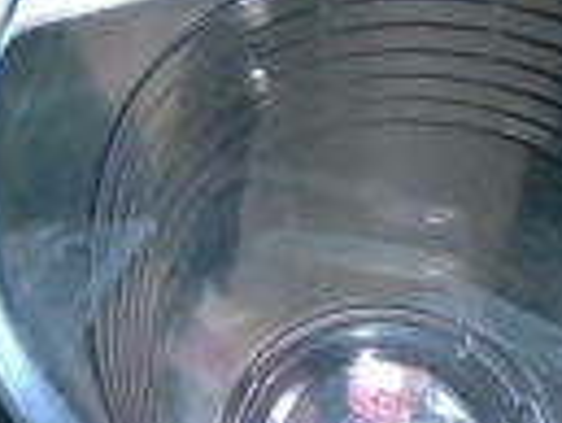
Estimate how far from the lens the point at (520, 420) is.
From the viewpoint of this photo, the point at (520, 420) is 14.2 cm away.
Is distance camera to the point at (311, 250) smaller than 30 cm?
yes
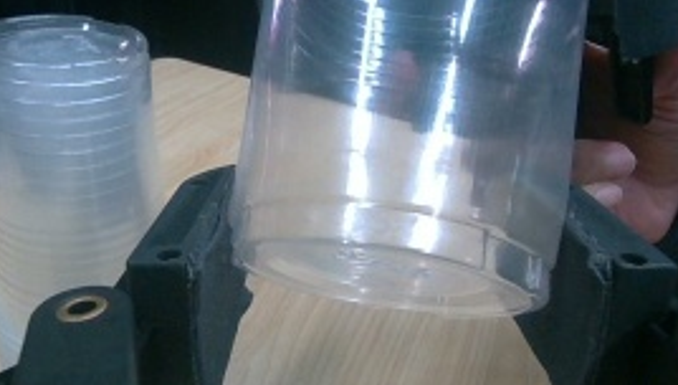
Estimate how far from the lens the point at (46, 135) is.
From the viewpoint of this photo, the point at (46, 135) is 15.2 cm away.
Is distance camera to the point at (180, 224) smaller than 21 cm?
yes
